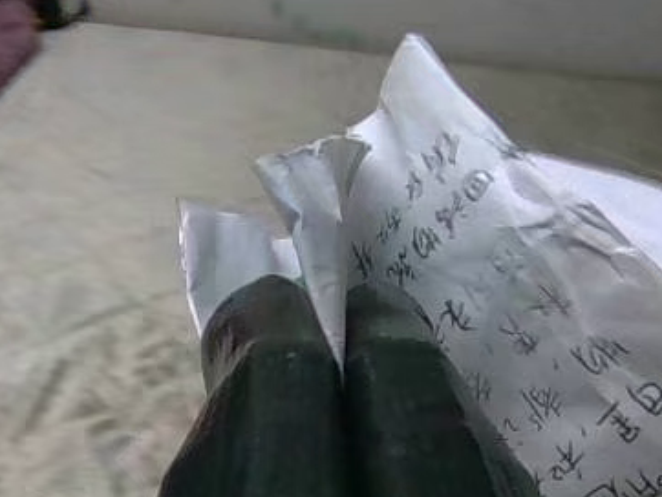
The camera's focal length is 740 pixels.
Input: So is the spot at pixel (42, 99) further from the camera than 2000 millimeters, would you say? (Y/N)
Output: N.
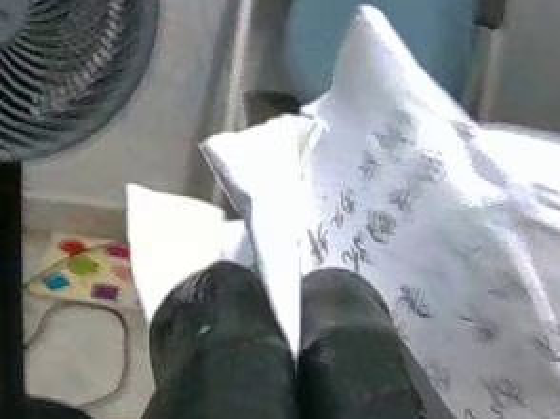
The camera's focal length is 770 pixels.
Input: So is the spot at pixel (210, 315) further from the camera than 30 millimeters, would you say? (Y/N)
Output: Y.
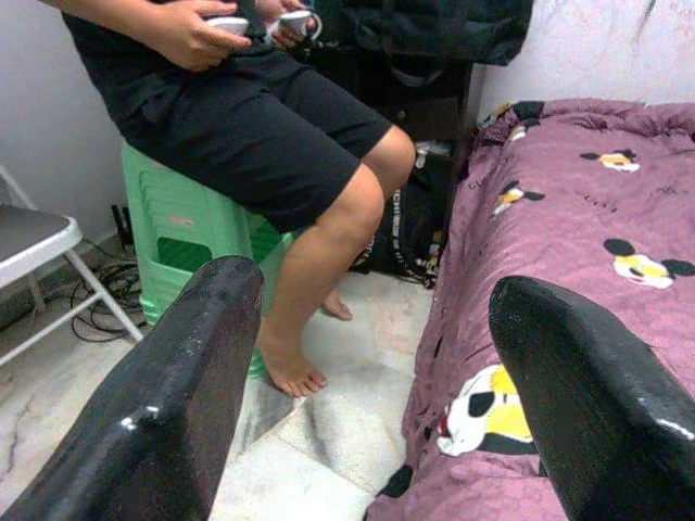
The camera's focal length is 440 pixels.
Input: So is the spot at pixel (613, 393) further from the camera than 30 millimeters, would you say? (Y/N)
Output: Y.
